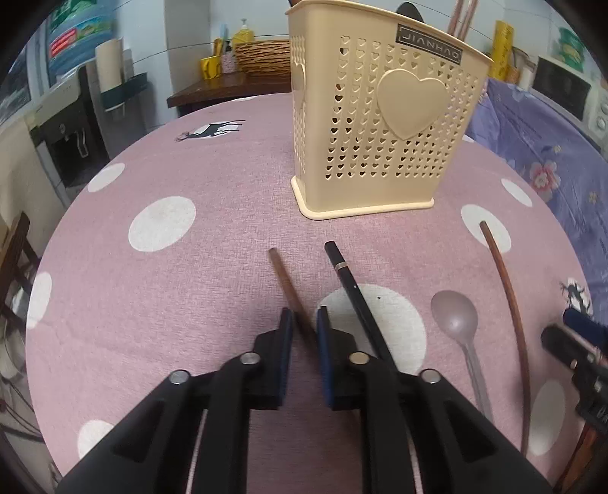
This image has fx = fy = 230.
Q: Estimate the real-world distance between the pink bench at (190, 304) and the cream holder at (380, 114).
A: 6.5 in.
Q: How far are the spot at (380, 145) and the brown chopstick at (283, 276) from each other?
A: 4.3 in.
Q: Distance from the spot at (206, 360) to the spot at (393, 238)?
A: 6.1 in.
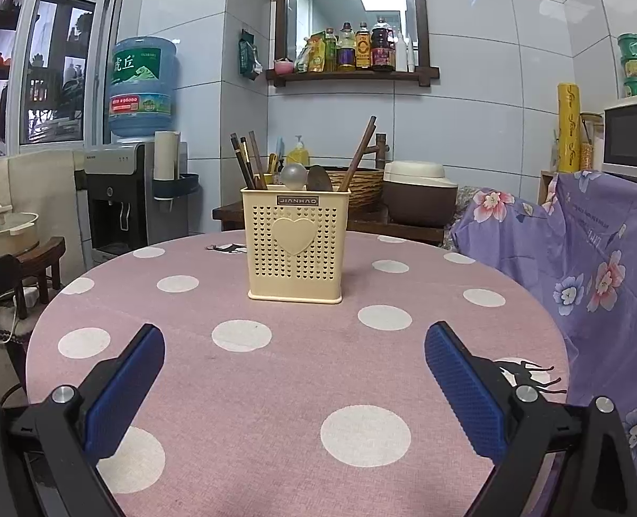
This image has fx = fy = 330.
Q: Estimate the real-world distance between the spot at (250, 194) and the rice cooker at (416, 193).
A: 24.1 in.
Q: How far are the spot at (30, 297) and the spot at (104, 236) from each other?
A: 24.3 in.
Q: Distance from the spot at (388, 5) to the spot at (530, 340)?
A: 57.2 in.
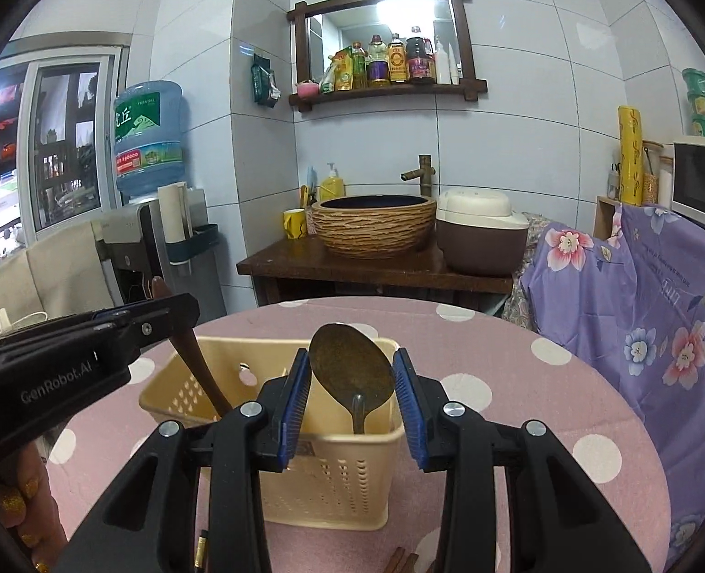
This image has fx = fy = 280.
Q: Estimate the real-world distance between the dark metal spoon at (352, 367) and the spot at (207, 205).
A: 37.5 in.
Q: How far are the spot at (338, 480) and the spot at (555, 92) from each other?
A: 50.0 in.
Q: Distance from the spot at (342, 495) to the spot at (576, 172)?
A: 48.2 in.
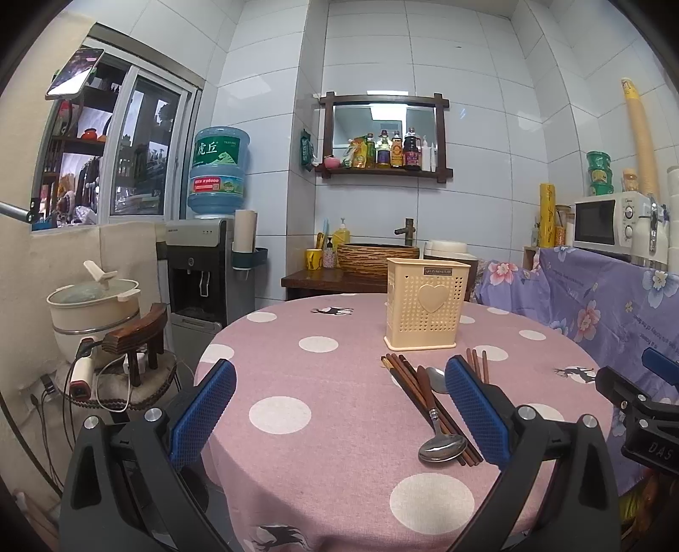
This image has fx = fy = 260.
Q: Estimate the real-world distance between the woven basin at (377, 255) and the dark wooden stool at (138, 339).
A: 34.4 in.
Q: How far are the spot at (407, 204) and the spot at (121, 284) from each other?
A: 54.1 in.
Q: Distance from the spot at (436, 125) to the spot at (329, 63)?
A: 33.1 in.
